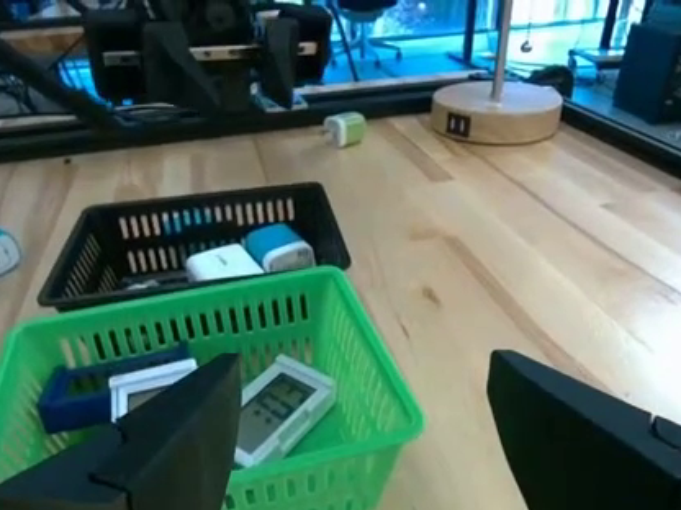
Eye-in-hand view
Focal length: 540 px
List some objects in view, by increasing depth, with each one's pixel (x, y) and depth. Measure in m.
blue plastic device: [77, 398], 0.221 m
white digital thermometer: [285, 402], 0.247 m
white power adapter: [223, 262], 0.323 m
blue plastic device: [275, 247], 0.324 m
black plastic basket: [113, 252], 0.348 m
round wooden base: [467, 111], 0.555 m

